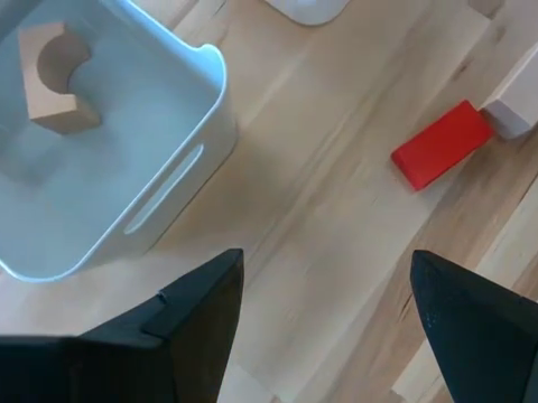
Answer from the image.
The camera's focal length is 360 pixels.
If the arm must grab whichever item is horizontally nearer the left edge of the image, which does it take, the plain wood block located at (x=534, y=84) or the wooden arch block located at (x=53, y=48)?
the wooden arch block
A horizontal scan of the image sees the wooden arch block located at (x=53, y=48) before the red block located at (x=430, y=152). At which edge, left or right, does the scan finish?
right
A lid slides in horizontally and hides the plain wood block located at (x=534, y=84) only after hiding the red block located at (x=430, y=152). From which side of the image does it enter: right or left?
left
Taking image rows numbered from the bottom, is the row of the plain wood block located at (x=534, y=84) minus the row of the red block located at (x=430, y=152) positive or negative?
positive
